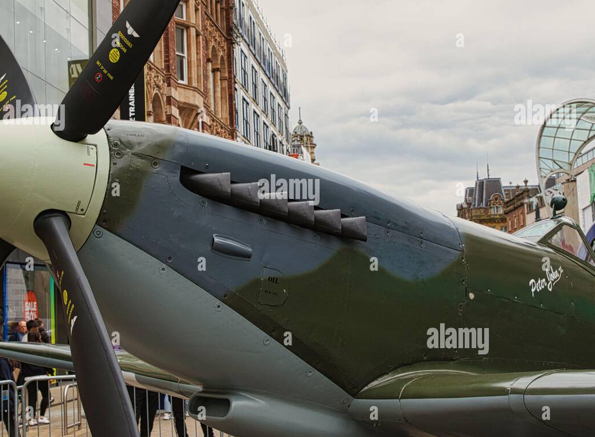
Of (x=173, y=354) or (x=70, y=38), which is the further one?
(x=70, y=38)

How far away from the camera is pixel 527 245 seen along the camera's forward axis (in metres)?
5.97

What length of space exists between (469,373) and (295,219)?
6.02 feet

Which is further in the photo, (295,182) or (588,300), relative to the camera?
(588,300)

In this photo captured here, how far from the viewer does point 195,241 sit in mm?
4461

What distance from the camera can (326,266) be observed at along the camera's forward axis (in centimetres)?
478

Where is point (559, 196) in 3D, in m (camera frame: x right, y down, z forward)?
(2.63, -0.22, 7.15)

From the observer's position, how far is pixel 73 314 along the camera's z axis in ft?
12.6

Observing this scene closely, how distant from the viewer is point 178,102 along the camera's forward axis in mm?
30894

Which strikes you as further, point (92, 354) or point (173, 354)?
point (173, 354)

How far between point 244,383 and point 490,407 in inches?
61.3

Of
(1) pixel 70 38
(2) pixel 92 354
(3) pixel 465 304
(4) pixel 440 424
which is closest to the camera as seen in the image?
(2) pixel 92 354

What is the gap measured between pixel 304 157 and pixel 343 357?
6737 cm

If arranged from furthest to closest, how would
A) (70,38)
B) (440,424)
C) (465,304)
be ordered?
(70,38), (465,304), (440,424)

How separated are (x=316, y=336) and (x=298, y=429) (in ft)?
2.01

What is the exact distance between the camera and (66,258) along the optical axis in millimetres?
3942

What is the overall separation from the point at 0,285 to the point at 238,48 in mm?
29517

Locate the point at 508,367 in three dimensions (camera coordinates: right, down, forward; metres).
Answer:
(1.67, 1.18, 5.63)

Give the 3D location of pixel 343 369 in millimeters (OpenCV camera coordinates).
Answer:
(312, 1023, 4823)

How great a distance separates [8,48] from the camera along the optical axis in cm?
511

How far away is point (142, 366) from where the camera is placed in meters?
6.41

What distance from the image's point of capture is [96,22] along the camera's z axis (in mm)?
22328

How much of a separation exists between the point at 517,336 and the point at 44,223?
373 cm
